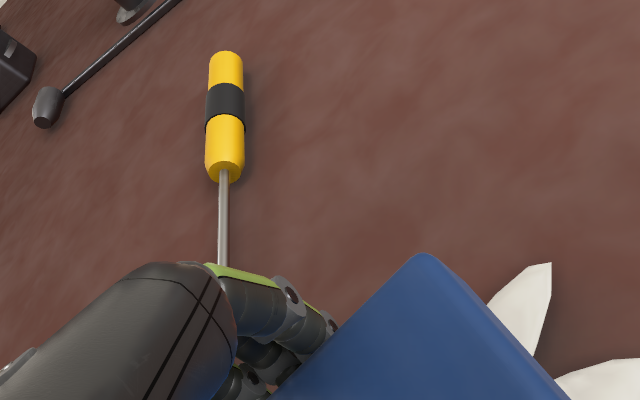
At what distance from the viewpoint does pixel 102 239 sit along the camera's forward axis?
21.39 inches

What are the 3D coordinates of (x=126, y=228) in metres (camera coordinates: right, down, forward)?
(-0.174, 0.026, 0.524)

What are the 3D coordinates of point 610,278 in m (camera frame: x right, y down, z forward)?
(0.116, 0.031, 0.234)

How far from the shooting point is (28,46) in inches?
49.18

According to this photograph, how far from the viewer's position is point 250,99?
502mm

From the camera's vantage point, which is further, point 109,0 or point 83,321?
point 109,0

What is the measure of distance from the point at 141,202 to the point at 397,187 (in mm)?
285

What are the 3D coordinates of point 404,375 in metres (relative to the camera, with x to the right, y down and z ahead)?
(0.023, 0.049, 0.162)

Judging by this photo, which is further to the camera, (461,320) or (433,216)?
(433,216)

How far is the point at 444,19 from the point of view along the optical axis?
1.275 ft

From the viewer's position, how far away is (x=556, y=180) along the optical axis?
273 mm

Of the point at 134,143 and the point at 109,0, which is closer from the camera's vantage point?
the point at 134,143

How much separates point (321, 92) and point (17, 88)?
2.727 feet

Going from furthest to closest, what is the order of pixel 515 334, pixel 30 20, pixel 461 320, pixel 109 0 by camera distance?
1. pixel 30 20
2. pixel 109 0
3. pixel 515 334
4. pixel 461 320

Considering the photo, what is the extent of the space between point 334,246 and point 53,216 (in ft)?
1.422

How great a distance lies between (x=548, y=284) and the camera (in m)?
0.234

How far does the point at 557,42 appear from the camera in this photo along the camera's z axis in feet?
1.036

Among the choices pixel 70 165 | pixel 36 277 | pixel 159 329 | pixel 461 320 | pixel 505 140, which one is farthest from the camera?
pixel 70 165

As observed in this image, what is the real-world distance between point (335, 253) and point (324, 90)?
0.148 meters

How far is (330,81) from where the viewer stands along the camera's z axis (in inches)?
17.21

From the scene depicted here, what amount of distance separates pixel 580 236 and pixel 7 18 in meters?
1.804

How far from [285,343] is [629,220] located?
154mm

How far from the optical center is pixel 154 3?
82.7cm
